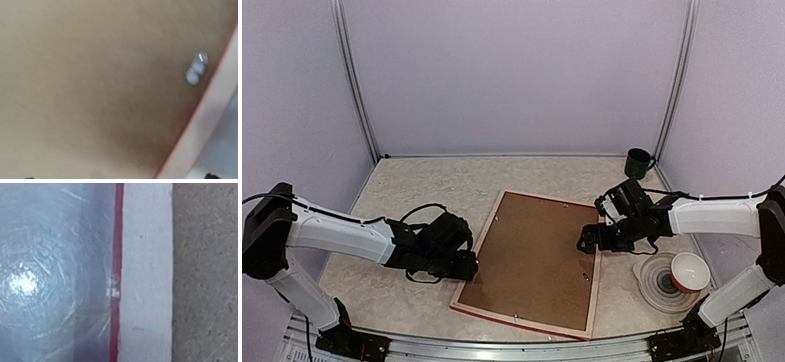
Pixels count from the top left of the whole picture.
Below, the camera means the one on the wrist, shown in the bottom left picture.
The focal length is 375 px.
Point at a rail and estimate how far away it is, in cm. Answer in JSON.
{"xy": [147, 268], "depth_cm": 10.1}
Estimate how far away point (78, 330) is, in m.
0.121
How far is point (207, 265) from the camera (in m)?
0.124
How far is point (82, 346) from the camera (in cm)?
12.1
